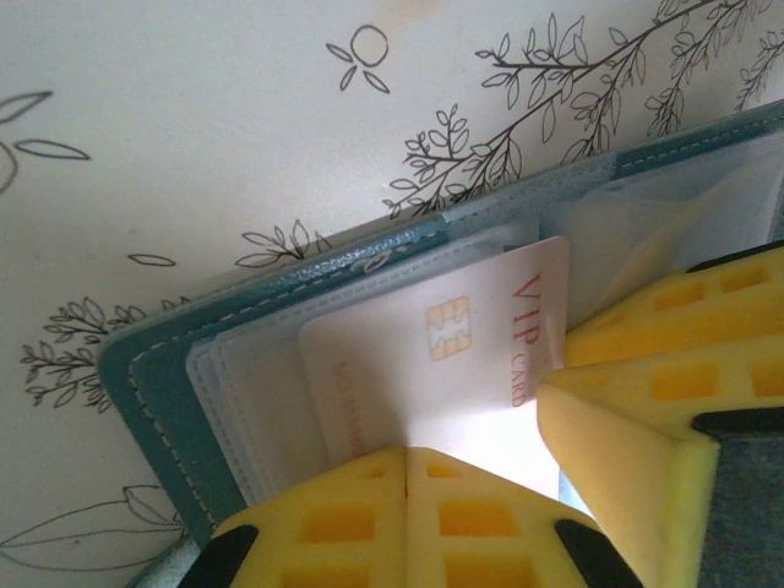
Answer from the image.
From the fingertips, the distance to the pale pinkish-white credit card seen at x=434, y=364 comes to 2.2 cm.
